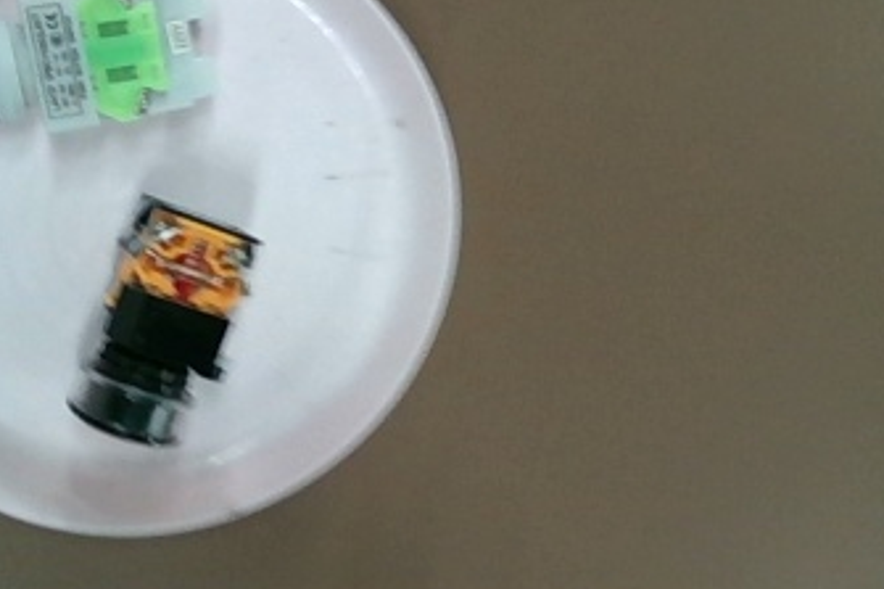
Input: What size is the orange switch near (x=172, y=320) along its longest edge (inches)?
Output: 2.7 inches.
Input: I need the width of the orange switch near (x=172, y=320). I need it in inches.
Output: Just about 1.4 inches.
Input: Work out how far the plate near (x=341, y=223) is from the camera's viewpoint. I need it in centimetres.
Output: Somewhere near 32.7 centimetres.
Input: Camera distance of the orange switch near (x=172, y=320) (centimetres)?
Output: About 28.7 centimetres from the camera.
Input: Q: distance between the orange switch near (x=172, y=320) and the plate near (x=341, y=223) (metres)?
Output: Roughly 0.068 metres in a straight line.
